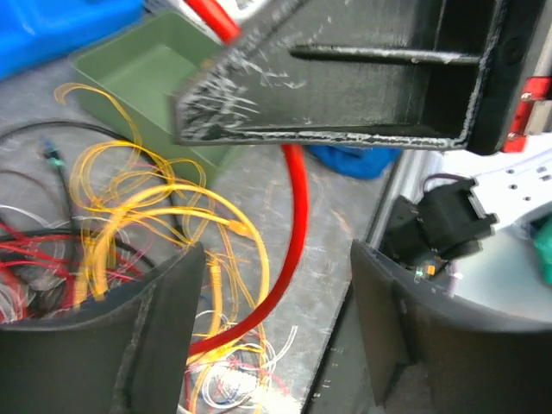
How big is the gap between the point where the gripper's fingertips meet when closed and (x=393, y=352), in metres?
0.070

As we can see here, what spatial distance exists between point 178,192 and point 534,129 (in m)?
0.362

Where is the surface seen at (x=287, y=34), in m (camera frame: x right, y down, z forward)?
(0.002, -0.040, 0.078)

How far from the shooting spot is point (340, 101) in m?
0.088

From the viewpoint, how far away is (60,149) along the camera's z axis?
367 mm

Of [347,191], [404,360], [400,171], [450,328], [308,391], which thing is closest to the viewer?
[450,328]

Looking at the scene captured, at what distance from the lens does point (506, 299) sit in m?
0.567

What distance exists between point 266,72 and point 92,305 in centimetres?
7.0

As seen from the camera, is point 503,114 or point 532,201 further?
point 532,201

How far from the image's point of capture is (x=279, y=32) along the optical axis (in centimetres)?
7.7

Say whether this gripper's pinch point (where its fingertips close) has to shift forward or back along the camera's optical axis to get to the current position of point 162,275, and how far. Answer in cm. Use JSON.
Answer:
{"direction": "back", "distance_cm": 4.6}

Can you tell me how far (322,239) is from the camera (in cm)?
46.2

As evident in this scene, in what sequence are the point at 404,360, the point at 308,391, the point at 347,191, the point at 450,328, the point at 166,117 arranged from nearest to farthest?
the point at 450,328 < the point at 404,360 < the point at 308,391 < the point at 166,117 < the point at 347,191

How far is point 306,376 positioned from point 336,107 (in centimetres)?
34.7

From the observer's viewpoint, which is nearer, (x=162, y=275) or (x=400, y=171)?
(x=162, y=275)

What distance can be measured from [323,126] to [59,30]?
0.426 m

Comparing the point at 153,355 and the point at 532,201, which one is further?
the point at 532,201

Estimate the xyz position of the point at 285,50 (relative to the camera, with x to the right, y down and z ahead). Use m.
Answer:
(0.001, -0.037, 0.079)

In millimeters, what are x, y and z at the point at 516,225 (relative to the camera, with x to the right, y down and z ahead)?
(483, 36, 687)

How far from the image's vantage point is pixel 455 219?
0.391m

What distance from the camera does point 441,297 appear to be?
8.6 cm

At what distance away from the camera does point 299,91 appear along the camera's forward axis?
8.4 centimetres

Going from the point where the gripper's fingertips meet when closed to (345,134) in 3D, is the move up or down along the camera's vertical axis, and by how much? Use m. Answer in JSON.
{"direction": "up", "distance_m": 0.038}

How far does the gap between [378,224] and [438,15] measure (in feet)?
1.480

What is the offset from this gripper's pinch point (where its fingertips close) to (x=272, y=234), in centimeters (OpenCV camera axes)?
(-0.9, 1.5, 28.4)

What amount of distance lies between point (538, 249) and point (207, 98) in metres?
0.779

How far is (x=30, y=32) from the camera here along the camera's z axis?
0.352 m
